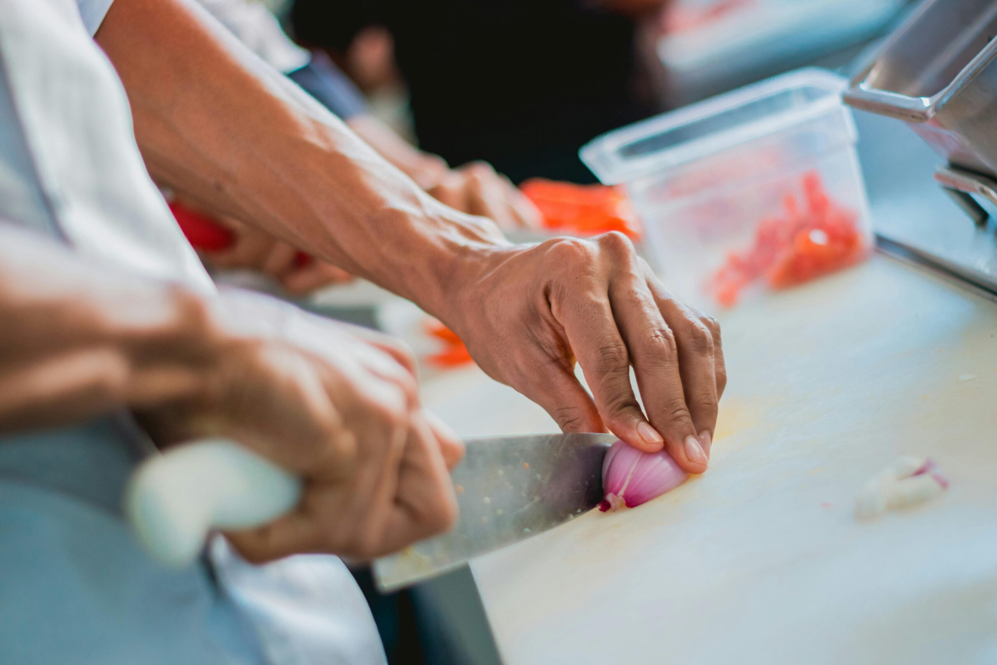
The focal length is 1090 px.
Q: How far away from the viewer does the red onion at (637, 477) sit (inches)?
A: About 24.1 inches.
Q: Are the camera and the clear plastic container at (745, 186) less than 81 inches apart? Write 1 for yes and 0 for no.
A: 1
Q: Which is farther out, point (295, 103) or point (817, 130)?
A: Point (817, 130).
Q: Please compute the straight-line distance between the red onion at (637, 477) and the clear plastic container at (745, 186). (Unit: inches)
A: About 13.3 inches.
